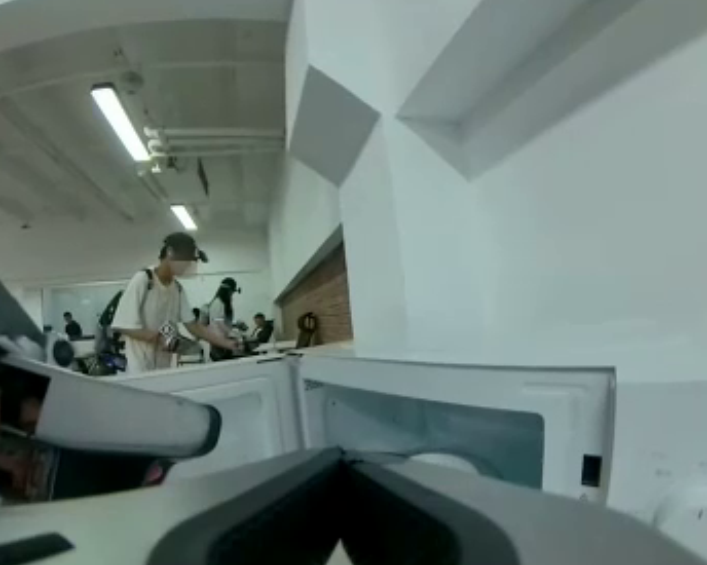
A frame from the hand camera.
<question>the depth at the spot at [216, 391] (m)? Just the number.</question>
<answer>0.31</answer>
<question>How far away does the spot at [144, 426] sit from the point where this was shot (m)? Just the number.</question>
<answer>0.09</answer>
<question>the spot at [169, 214] vs the spot at [473, 146], which is further away</question>
<answer>spot at [169, 214]</answer>
<question>How far away does the spot at [52, 266] sit from the point where this was shot (m)? Just the number.</question>
<answer>3.35</answer>
<question>From this vantage point, how far off is the spot at [288, 303] (m)? Just the number.</question>
<answer>3.60</answer>
<question>Is the spot at [75, 206] in excess of 2.2m from the lens?</question>
<answer>Yep.</answer>
